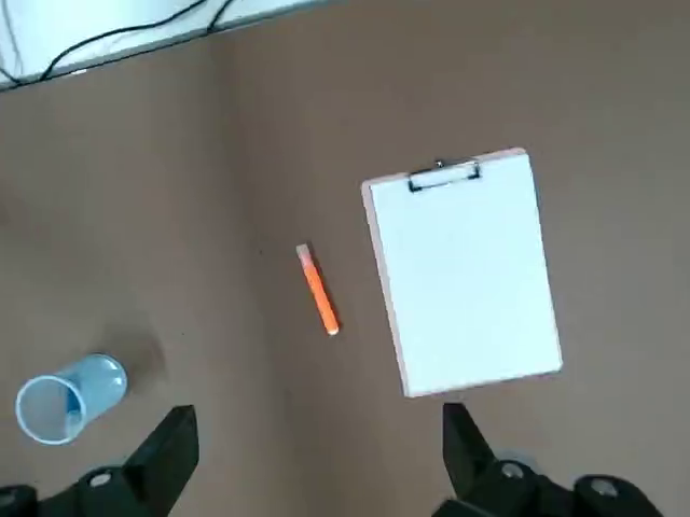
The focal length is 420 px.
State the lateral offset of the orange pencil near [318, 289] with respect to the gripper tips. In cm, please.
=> 3.2 left
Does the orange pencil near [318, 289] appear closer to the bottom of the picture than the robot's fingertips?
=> no
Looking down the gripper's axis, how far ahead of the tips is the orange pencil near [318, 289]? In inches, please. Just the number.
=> 16.7
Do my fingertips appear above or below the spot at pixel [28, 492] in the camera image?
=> above
